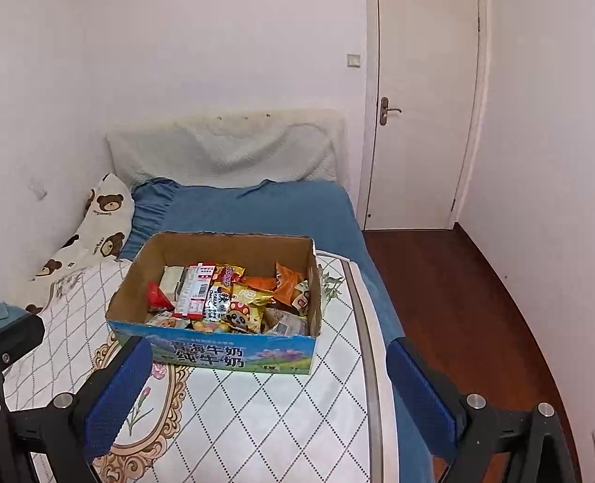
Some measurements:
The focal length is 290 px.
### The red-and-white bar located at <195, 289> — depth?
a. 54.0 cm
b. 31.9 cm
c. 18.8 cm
a

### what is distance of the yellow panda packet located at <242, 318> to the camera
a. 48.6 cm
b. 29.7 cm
a

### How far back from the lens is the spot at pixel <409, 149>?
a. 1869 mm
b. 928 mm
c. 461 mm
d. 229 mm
a

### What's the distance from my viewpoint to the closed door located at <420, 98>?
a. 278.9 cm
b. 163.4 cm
b

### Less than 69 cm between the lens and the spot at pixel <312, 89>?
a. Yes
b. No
b

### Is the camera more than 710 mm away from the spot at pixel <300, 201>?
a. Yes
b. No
a

